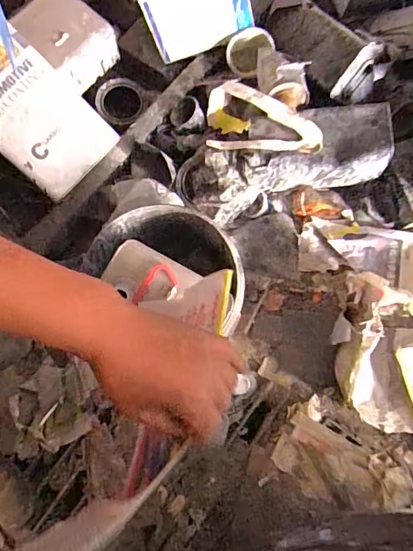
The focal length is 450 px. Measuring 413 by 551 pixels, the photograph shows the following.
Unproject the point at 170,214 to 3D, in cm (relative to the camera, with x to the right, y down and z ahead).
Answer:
(-6.2, -10.5, 76.3)

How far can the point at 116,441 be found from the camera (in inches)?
36.26

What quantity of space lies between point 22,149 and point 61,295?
50.5cm

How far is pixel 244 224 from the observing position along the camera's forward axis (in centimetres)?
93.2

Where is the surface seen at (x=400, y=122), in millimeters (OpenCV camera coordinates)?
(401, -318, 926)

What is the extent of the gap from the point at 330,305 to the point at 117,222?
49.0 cm

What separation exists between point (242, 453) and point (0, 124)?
0.75 metres

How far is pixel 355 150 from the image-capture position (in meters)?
0.83

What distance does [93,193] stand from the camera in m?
0.86

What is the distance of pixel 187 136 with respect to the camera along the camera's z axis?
0.88 meters

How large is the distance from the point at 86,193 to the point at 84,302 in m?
0.57

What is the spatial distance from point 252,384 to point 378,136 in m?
0.54

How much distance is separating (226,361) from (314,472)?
0.57 m

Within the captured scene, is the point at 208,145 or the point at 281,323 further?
the point at 281,323

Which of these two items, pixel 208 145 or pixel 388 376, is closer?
pixel 208 145

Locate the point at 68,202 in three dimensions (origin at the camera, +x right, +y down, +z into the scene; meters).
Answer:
(-0.274, -0.145, 0.868)

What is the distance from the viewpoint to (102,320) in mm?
352

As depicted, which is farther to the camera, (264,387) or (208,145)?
(264,387)

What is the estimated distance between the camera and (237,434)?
35.95 inches

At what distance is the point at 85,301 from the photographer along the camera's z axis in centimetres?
34.6

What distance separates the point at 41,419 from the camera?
0.88 metres
